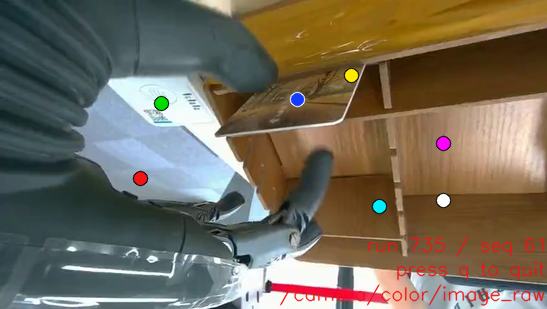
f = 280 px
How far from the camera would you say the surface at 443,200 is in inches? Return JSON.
{"estimate_in": 8.6}
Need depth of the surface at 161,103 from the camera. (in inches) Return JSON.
{"estimate_in": 9.7}
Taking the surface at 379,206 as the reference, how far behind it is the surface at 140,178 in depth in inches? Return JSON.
{"estimate_in": 103.6}
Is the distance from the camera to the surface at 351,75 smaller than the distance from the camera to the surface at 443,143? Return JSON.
{"estimate": true}
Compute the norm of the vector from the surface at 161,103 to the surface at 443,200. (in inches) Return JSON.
{"estimate_in": 9.8}
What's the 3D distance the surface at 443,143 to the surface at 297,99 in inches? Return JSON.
{"estimate_in": 5.3}
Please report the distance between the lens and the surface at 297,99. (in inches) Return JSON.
{"estimate_in": 4.6}
